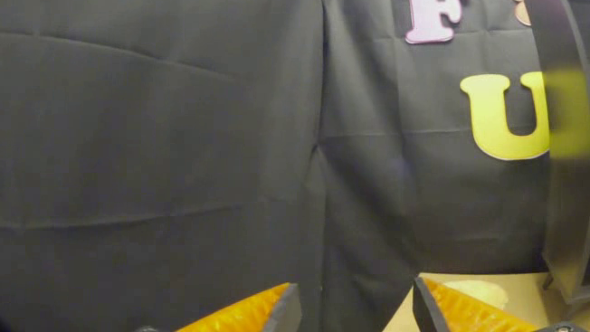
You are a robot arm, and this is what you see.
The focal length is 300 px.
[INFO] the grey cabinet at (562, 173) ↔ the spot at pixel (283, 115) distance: 84.0 cm
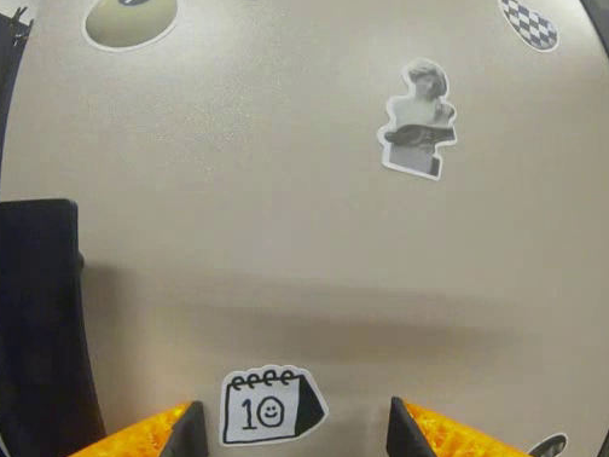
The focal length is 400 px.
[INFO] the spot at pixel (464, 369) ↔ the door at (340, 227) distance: 9.8 cm
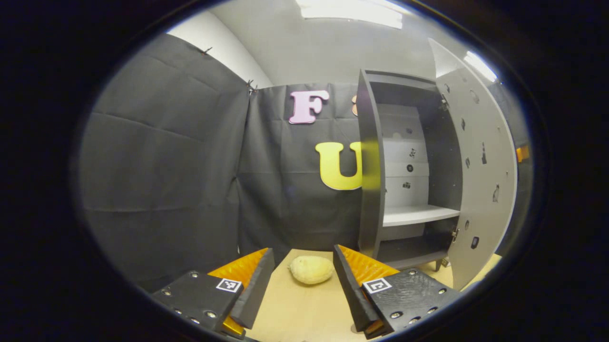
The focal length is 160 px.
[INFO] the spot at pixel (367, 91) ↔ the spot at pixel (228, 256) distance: 123.3 cm
